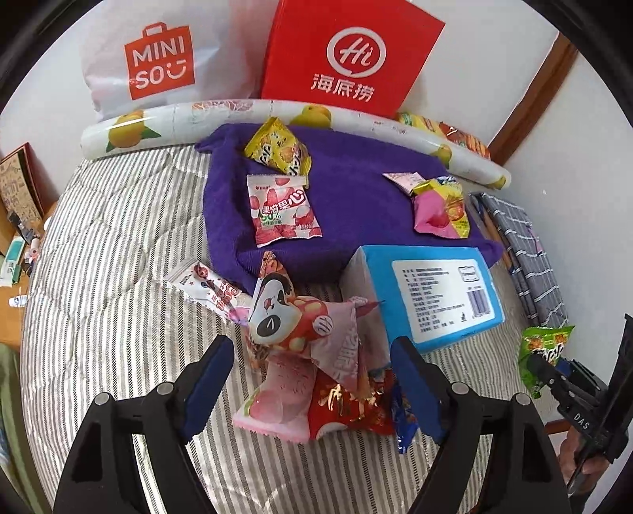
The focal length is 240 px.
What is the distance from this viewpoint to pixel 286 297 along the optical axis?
13.5cm

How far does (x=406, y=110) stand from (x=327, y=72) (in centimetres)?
27.8

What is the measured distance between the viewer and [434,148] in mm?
340

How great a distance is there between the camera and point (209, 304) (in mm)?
167

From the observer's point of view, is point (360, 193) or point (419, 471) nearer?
point (419, 471)

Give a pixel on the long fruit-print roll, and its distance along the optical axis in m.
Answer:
[277,112], 0.252 m

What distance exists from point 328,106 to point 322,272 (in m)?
0.235

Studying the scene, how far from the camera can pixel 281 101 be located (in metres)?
0.251

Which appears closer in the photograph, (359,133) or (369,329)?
(369,329)

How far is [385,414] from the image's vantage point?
15.4cm

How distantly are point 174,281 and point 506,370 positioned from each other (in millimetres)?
385

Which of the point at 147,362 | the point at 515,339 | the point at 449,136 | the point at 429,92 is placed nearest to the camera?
the point at 147,362

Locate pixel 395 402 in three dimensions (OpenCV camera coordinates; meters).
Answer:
(0.060, 0.093, 0.153)

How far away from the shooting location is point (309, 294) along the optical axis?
0.694 feet

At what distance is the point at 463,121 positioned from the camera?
18.09 inches

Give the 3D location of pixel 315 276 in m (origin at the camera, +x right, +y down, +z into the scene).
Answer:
(0.003, 0.002, 0.201)

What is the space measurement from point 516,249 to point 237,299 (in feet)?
1.405

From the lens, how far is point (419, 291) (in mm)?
169
